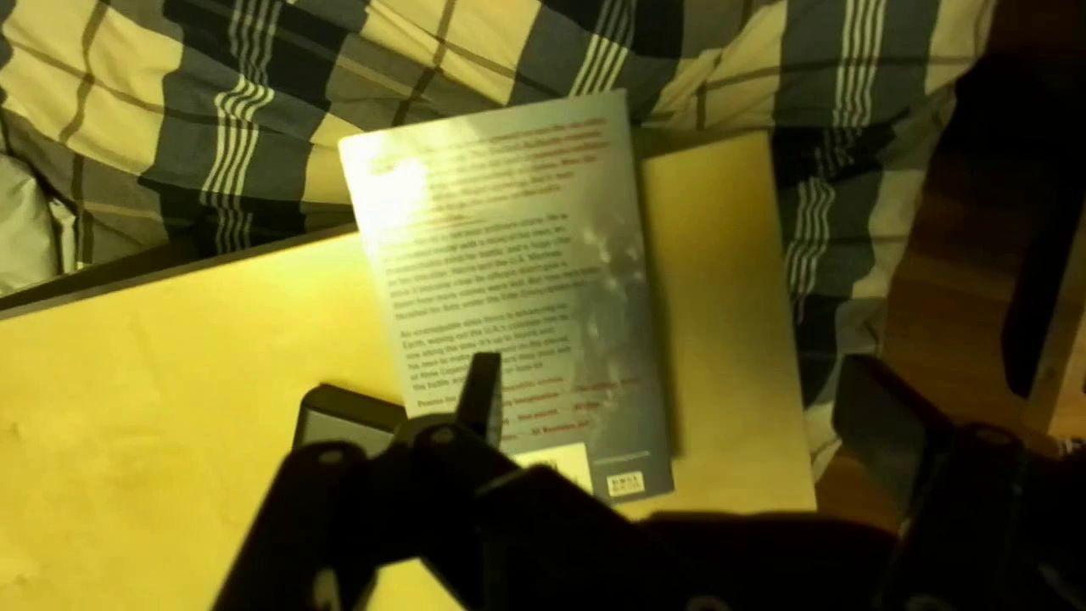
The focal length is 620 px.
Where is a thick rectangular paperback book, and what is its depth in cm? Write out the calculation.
Pixel: (495, 192)
Edges: (391, 330), (649, 291)
Size in pixels = √((649 − 391)² + (330 − 291)²) = 261 px
Actual size ≈ 10.2 cm
Distance = focal length × actual size ÷ size in pixels = 620 × 10.2 ÷ 261 = 24.2 cm
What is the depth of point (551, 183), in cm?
22.9
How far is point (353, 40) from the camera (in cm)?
58.9
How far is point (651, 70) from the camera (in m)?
0.624
